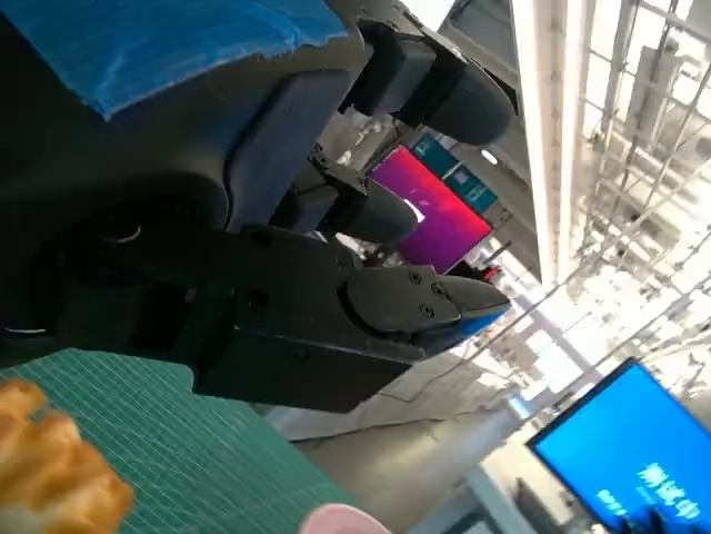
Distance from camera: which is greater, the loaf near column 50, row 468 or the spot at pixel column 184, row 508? The spot at pixel column 184, row 508.
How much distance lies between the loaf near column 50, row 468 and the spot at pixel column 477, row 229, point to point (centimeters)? Around 144.0cm.
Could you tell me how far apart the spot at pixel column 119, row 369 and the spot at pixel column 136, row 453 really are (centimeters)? Around 8.2cm.
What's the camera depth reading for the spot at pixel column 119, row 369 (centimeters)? Around 38.4cm.
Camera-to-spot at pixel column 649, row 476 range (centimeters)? Around 99.7cm.
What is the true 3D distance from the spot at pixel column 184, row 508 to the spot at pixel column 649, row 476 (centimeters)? Around 108.9cm.
